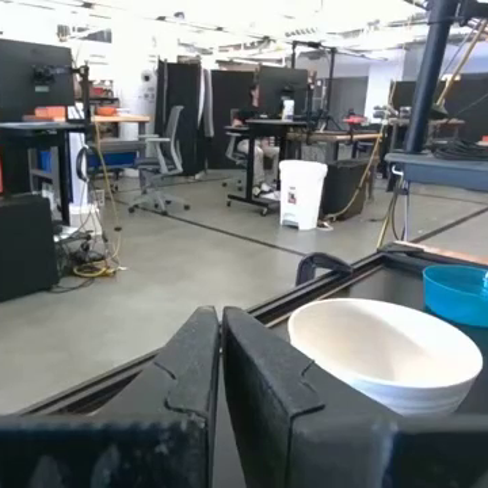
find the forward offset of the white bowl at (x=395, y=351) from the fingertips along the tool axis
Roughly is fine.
25 centimetres
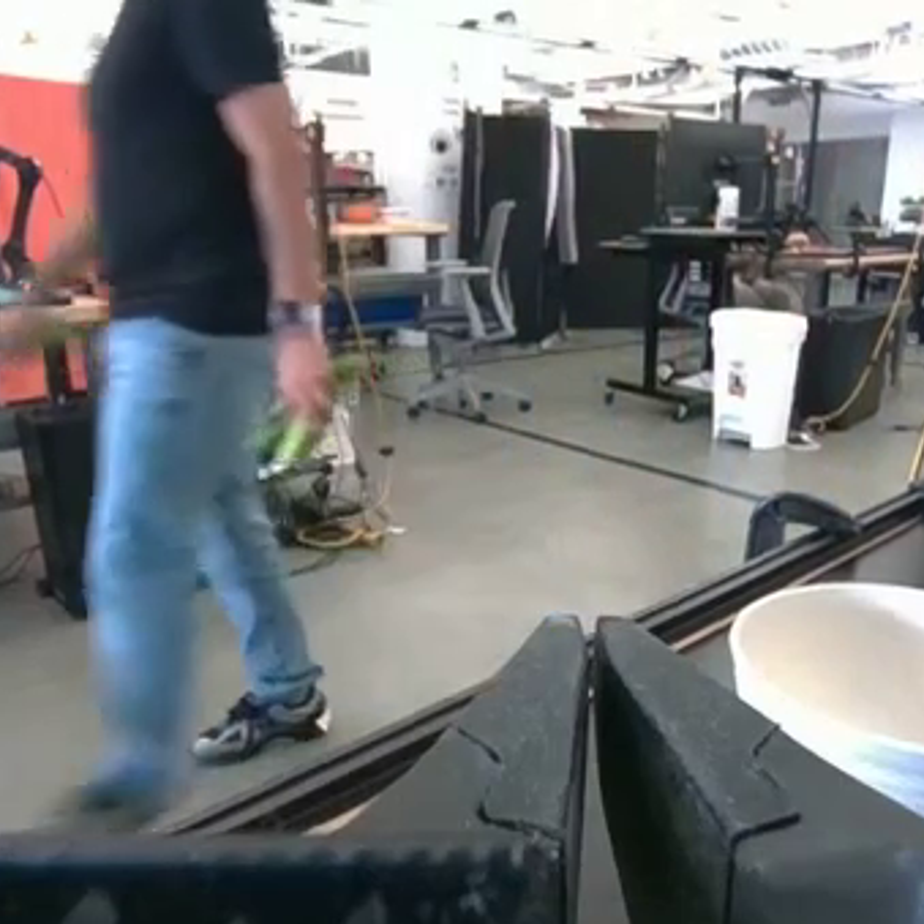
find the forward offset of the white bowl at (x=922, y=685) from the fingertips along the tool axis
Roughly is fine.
26 centimetres
